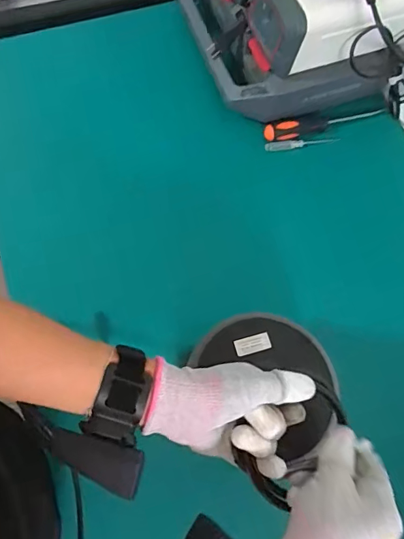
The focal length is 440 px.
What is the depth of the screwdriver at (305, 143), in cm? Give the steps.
Opposite edges: (264, 147), (337, 140)
Real size parallel to the image plane ≈ 10.5 cm
Size in the image = √((337 - 264)² + (147 - 140)²) = 73 px
Depth = focal length × real size / size in the image = 440 × 10.5 / 73 = 63.3 cm
